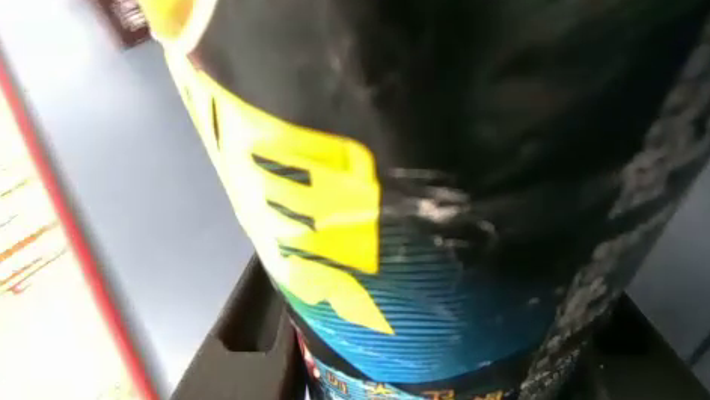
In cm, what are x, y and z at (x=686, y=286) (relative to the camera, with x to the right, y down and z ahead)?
(16.9, 4.4, 23.9)

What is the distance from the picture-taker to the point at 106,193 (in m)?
0.331

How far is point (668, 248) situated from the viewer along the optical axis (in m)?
0.253

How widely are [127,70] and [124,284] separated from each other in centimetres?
17.7

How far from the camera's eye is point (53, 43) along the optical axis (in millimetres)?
436

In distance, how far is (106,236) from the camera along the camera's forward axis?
315 mm

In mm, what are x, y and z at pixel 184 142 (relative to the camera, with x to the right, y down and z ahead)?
(-111, -37, 333)

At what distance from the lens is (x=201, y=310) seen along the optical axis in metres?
0.272

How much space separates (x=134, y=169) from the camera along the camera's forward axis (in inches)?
13.11

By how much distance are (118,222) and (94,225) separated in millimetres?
18

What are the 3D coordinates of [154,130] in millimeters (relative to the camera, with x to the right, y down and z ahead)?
(-135, -47, 345)

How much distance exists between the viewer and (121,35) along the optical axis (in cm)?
39.0

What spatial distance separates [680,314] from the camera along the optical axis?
231mm

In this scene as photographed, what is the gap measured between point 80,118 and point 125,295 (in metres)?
0.156

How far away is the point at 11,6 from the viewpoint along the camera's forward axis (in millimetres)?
490

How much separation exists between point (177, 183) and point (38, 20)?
270mm
